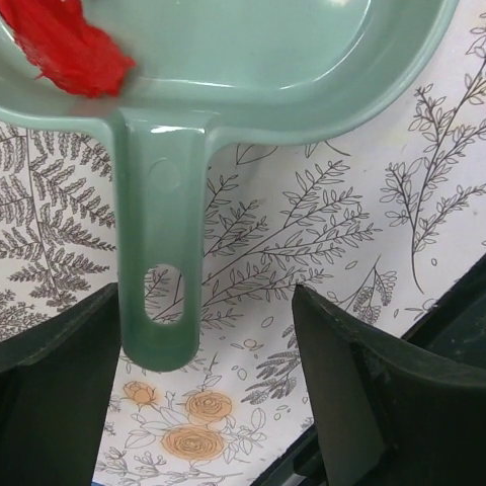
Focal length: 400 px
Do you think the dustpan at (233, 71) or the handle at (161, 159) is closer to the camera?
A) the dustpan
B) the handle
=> B
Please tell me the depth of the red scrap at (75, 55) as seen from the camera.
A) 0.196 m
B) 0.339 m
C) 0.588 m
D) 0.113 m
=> D
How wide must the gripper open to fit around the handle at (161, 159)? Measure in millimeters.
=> 25 mm
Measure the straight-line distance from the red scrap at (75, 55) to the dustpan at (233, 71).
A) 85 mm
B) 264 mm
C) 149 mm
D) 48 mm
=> D
